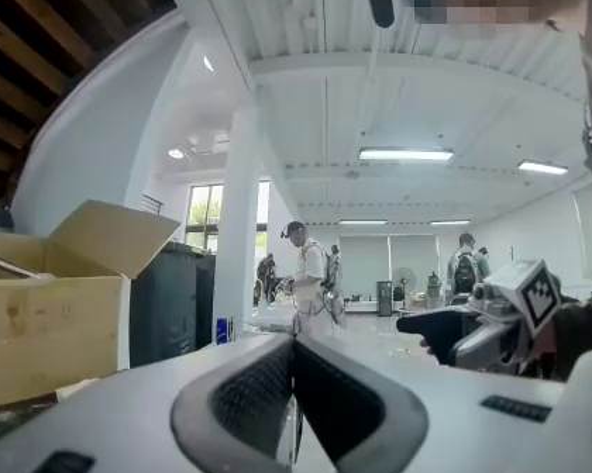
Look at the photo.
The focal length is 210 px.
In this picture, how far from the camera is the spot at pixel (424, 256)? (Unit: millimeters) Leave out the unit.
4511

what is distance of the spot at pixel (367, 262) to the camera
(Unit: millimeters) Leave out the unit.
4704

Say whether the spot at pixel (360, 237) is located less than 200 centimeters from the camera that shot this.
no

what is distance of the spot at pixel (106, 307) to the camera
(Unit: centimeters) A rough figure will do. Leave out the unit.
42

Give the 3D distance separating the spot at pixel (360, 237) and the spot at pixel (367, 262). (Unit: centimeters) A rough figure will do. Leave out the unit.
60

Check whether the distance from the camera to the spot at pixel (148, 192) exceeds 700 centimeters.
no

